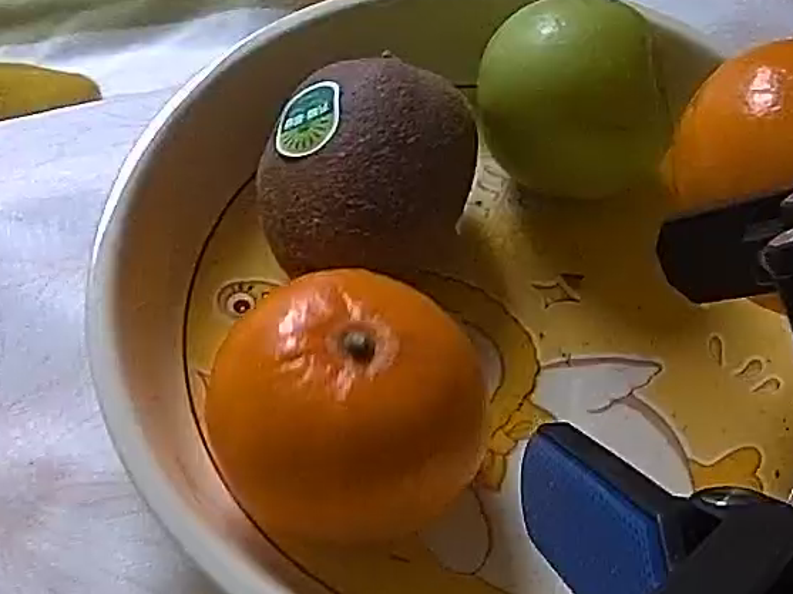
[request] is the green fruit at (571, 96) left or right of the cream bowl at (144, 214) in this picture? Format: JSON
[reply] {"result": "right"}
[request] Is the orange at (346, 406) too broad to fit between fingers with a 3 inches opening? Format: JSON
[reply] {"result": false}
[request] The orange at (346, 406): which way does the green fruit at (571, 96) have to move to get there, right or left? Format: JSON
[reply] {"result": "left"}
